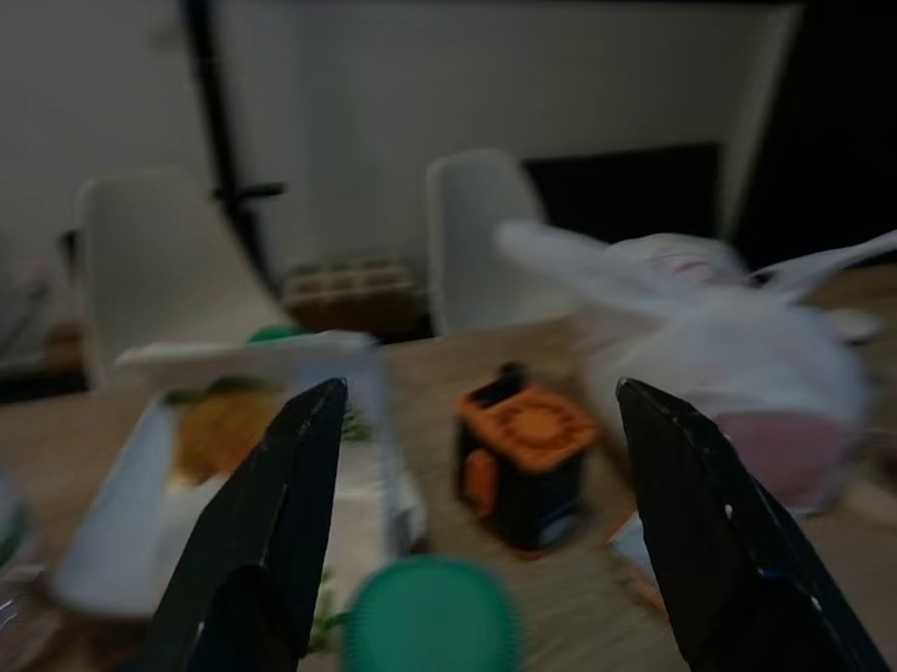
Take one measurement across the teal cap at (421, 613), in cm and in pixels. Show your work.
Physical size ≈ 3.0 cm
Endpoints: (349, 613), (516, 613)
Apparent size = 516 - 349 = 167 px
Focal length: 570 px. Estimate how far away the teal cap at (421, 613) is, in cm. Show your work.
Distance = focal length · physical size / apparent size = 570 · 3.0 / 167 = 10.2 cm
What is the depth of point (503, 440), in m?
0.34
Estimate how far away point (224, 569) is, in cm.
6.6
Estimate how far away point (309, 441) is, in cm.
9.0
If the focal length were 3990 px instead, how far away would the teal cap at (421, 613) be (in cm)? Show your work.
Distance = focal length · physical size / apparent size = 3990 · 3.0 / 167 = 71.7 cm
